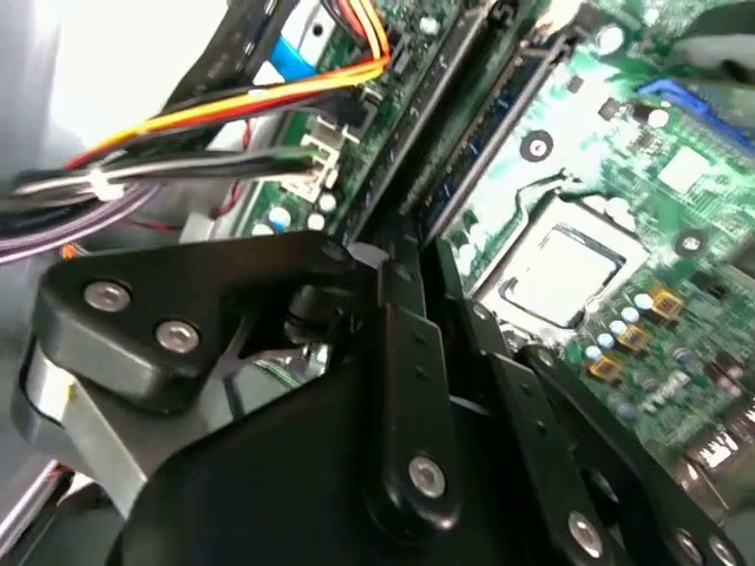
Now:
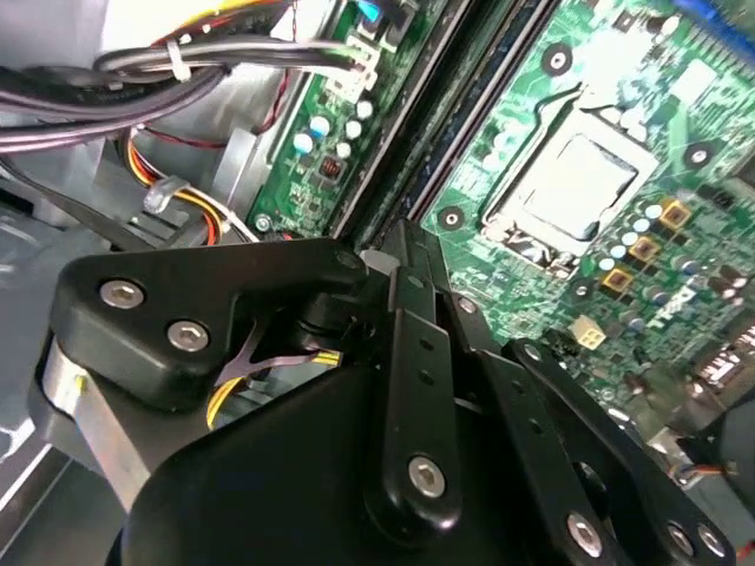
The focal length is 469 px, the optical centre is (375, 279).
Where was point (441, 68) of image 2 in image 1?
[411, 157]
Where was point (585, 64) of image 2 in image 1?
[568, 151]
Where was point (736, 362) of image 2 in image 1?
[733, 448]
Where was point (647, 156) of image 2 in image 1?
[635, 244]
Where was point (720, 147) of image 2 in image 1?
[712, 234]
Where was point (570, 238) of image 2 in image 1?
[554, 326]
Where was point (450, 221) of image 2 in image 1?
hidden
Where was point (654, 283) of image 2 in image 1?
[645, 369]
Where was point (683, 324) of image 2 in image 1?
[677, 408]
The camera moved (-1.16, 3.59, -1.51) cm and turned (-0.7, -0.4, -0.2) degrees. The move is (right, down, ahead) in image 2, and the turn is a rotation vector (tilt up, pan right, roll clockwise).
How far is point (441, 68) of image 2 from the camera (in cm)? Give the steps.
Match in image 1: (411, 157)
Lens distortion: small
Corrected for the turn = (411, 157) rotated by (0.7, 0.4, 0.2) degrees = (415, 151)
Parallax in y = 151 - 68 = 83 px
Pixels from centre = 151 - 279 = -128 px
Depth = (focal length * move down - pixels from centre * move ahead) / parallax = (469 * 3.59 - (-128) * (-1.51)) / 83 = (1683.71 - 193.28) / 83 = 1490.43 / 83 = 18.0 cm
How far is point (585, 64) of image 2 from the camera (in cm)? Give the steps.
Match in image 1: (568, 151)
Lens distortion: small
Corrected for the turn = (568, 151) rotated by (0.7, 0.4, 0.2) degrees = (573, 145)
Parallax in y = 145 - 64 = 81 px
Pixels from centre = 145 - 279 = -134 px
Depth = (focal length * move down - pixels from centre * move ahead) / parallax = (469 * 3.59 - (-134) * (-1.51)) / 81 = (1683.71 - 202.34) / 81 = 1481.37 / 81 = 18.3 cm
